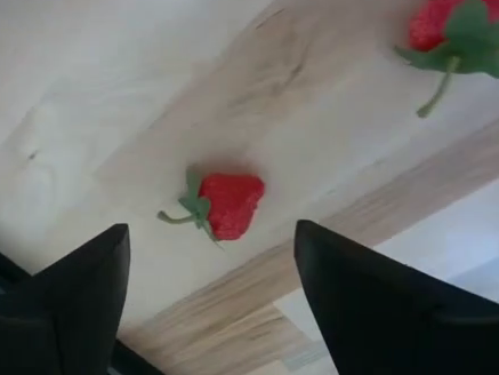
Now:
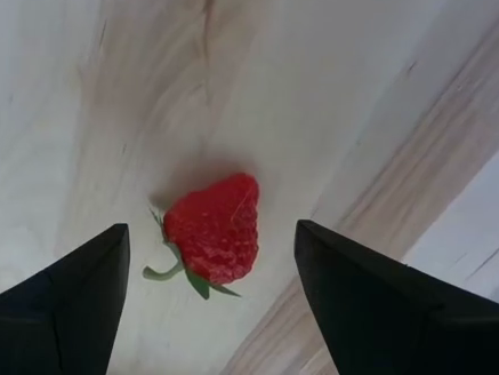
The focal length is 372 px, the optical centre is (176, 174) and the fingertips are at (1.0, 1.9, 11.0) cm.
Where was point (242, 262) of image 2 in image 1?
[239, 230]
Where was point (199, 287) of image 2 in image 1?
[208, 233]
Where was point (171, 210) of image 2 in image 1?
[211, 178]
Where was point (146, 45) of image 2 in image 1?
[248, 72]
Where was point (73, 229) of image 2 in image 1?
[123, 160]
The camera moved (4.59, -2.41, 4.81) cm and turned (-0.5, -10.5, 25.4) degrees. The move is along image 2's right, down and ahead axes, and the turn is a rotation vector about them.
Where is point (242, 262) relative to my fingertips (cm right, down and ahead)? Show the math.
Match in image 1: (239, 230)
Lens distortion: small
With the camera's turn undone = (239, 230) rotated by (0.5, 10.5, -25.4) degrees = (329, 180)
Parallax in x = 329 − 242 = 87 px
Pixels from centre = 329 − 176 = 153 px
Depth = (focal length × move right − pixels from centre × move ahead) ÷ parallax = (372 × 4.59 − 153 × 4.81) ÷ 87 = (1707.48 − 735.93) ÷ 87 = 971.55 ÷ 87 = 11.2 cm
Right of the camera = (x − centre x) × depth ÷ focal length = (242 − 176) × 11.2 ÷ 372 = 2.0 cm
Down from the camera = (y − centre y) × depth ÷ focal length = (262 − 174) × 11.2 ÷ 372 = 2.6 cm
From the fingertips = (right, down, depth) − fingertips = (2.0, 2.6, 11.2) − (1.0, 1.9, 11.0) = (1.0, 0.7, 0.2) cm
Between the fingers? yes
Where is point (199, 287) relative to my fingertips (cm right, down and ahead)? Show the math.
Match in image 1: (208, 233)
Lens distortion: small
With the camera's turn undone = (208, 233) rotated by (0.5, 10.5, -25.4) degrees = (299, 197)
Parallax in x = 299 − 199 = 100 px
Pixels from centre = 299 − 176 = 123 px
Depth = (focal length × move right − pixels from centre × move ahead) ÷ parallax = (372 × 4.59 − 123 × 4.81) ÷ 100 = (1707.48 − 591.63) ÷ 100 = 1115.85 ÷ 100 = 11.2 cm
Right of the camera = (x − centre x) × depth ÷ focal length = (199 − 176) × 11.2 ÷ 372 = 0.7 cm
Down from the camera = (y − centre y) × depth ÷ focal length = (287 − 174) × 11.2 ÷ 372 = 3.4 cm
From the fingertips = (right, down, depth) − fingertips = (0.7, 3.4, 11.2) − (1.0, 1.9, 11.0) = (-0.3, 1.5, 0.2) cm
Between the fingers? maybe
